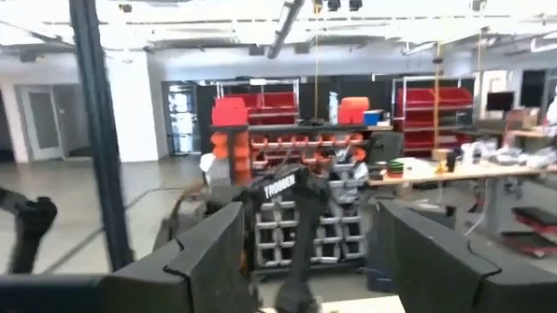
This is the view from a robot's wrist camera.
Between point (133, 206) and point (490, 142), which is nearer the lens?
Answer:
point (490, 142)
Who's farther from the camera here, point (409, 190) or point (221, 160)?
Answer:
point (409, 190)
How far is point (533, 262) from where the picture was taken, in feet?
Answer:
about 8.1 feet
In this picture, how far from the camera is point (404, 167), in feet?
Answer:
about 8.4 feet
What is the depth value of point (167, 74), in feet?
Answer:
about 18.4 feet
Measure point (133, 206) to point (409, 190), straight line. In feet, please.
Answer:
about 12.3 feet
